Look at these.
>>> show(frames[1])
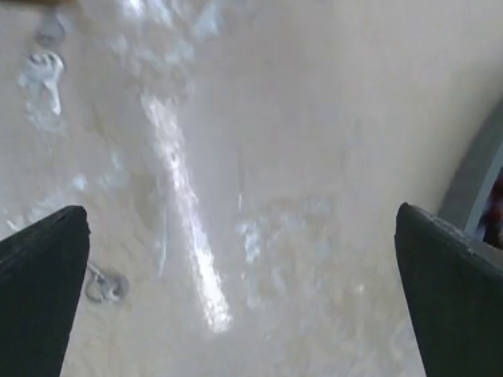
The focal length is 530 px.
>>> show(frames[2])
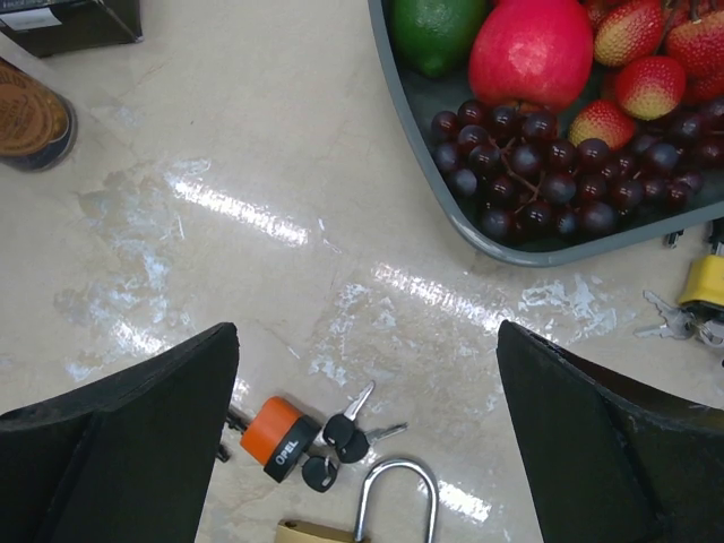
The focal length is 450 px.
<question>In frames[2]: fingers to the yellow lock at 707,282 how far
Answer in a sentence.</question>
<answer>The gap between the jaw tips and the yellow lock at 707,282 is about 0.263 meters.</answer>
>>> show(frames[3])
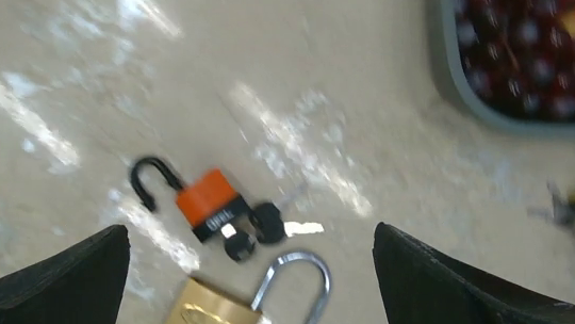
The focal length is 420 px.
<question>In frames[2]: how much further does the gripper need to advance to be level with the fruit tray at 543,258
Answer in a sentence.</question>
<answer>Along where the gripper points, the separation between its tips and the fruit tray at 543,258 is 0.094 meters.</answer>
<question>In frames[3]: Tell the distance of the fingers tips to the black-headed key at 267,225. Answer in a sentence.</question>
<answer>Distance from the claw tips to the black-headed key at 267,225 is estimated at 0.178 meters.</answer>
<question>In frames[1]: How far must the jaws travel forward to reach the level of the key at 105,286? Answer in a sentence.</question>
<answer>The axial distance from the jaws to the key at 105,286 is 0.075 meters.</answer>
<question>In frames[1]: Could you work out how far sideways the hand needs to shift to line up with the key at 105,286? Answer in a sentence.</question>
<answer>Measured sideways from the fingers, the position of the key at 105,286 is 0.093 meters to the left.</answer>
